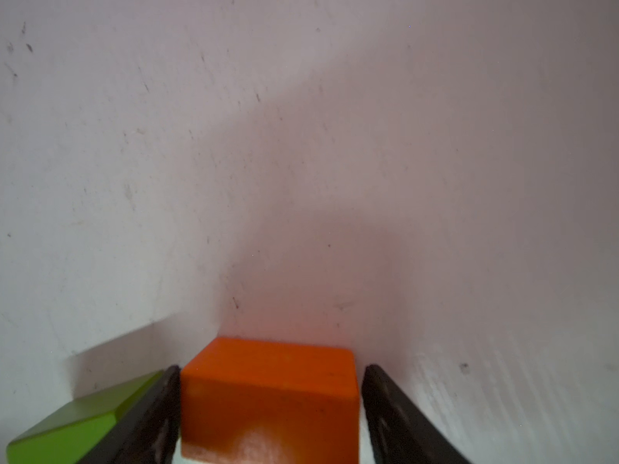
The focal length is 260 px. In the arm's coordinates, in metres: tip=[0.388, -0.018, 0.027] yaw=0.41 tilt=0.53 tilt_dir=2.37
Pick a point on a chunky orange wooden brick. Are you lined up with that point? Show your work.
Chunky orange wooden brick: pixel (266, 385)
Going straight down, the gripper lands at: (279, 379)
Offset right in the picture ≈ -0.001 m
Offset up in the picture ≈ 0.005 m (measured parallel to the ground, though from here the point appears below the landing spot)
Picture right, in the arm's axes = (cos(yaw), sin(yaw)) = (cos(0.41), sin(0.41)) = (0.917, 0.399)
Picture up, in the arm's axes = (-sin(yaw), cos(yaw)) = (-0.399, 0.917)
Move = offset right * picture right + offset up * picture up = -0.001 * (0.917, 0.399) + 0.005 * (-0.399, 0.917) = (-0.003, 0.004) m
Goal = tip + move = (0.388, -0.018) + (-0.003, 0.004) = (0.385, -0.014) m
Length of the move = sqrt((-0.003)^2 + 0.004^2) = 0.005 m
Lined up (within 0.02 m)? 0.005 < 0.02, so yes
